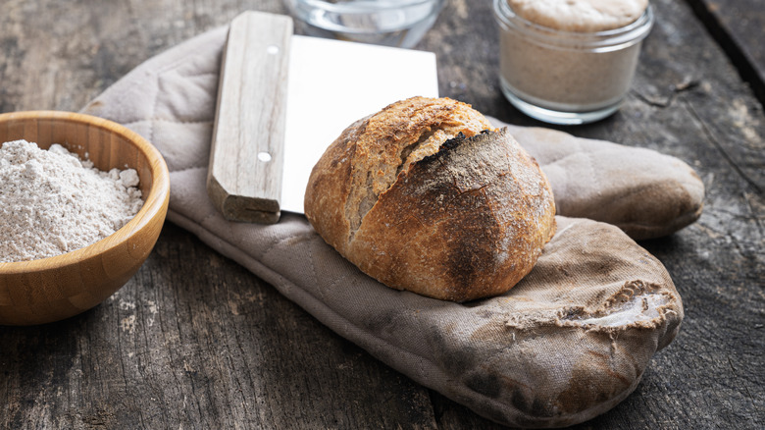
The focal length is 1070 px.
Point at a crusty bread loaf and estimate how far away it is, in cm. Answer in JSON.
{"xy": [433, 201], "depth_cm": 47.8}
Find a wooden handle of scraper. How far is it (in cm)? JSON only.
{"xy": [250, 120], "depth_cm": 56.6}
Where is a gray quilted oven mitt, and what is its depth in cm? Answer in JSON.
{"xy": [451, 342], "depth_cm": 46.9}
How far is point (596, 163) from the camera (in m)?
0.581
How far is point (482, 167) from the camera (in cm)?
48.4
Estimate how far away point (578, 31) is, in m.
0.609
